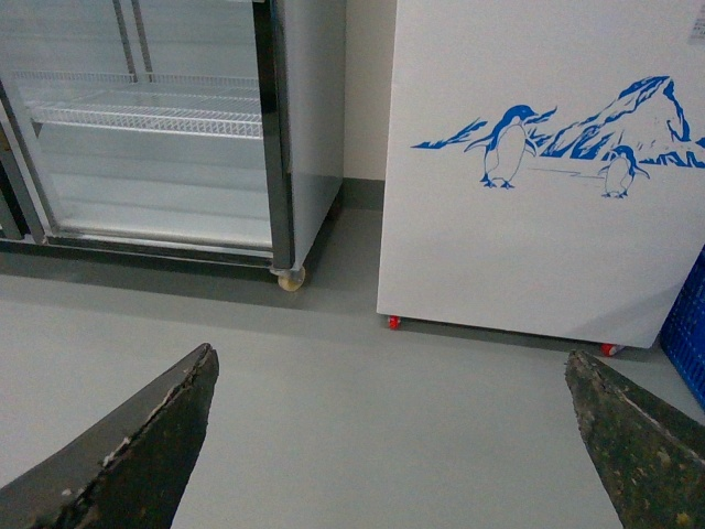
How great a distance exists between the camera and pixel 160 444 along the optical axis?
0.076 meters

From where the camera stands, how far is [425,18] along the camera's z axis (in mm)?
589

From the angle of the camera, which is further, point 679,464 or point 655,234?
point 655,234

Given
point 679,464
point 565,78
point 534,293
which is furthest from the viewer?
point 534,293

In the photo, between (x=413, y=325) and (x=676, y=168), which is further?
(x=413, y=325)

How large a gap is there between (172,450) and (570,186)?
28.33 inches

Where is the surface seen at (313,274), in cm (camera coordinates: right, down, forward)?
(-9.5, 1.0, 108.7)

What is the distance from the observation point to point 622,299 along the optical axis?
76.1cm

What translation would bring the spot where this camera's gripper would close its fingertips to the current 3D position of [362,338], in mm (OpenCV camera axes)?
(13, 118, 800)

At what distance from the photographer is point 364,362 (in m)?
0.850

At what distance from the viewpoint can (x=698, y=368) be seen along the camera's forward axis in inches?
31.09

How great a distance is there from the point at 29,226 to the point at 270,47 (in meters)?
0.654

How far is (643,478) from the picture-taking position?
77mm

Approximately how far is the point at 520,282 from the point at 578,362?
72.5 cm

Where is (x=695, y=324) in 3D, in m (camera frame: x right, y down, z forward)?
(0.631, 0.099, 0.800)

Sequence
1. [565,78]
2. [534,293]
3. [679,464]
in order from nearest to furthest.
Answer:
[679,464]
[565,78]
[534,293]

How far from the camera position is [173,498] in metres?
0.083

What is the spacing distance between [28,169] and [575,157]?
3.322 feet

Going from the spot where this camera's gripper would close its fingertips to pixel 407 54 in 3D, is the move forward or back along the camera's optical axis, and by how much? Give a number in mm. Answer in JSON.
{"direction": "forward", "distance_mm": 514}

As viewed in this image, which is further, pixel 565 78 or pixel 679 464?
pixel 565 78

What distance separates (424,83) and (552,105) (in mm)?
183

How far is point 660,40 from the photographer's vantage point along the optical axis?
0.556 metres

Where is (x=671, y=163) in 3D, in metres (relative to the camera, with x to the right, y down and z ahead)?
(0.463, -0.155, 0.631)

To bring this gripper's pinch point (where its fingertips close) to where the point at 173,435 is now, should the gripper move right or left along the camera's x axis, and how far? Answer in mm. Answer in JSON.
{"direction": "left", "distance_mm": 42}

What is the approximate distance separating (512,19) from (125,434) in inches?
26.23

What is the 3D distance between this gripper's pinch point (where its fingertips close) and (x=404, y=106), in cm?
61.9

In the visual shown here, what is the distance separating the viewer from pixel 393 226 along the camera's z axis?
30.12 inches
